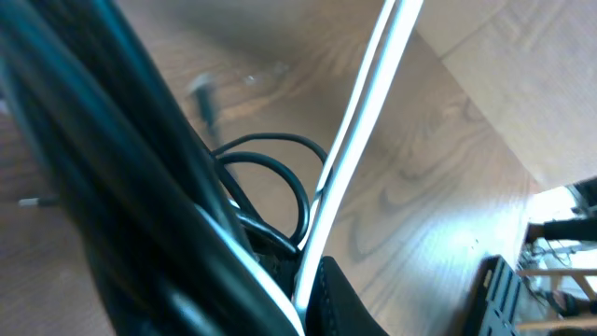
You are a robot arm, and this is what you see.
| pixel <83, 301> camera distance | 8.6 in |
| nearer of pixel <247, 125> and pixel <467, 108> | pixel <247, 125> |
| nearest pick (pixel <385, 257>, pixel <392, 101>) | pixel <385, 257> |
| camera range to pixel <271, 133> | 14.6 in |
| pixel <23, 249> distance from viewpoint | 8.5 in |
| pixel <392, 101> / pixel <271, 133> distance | 11.0 in |
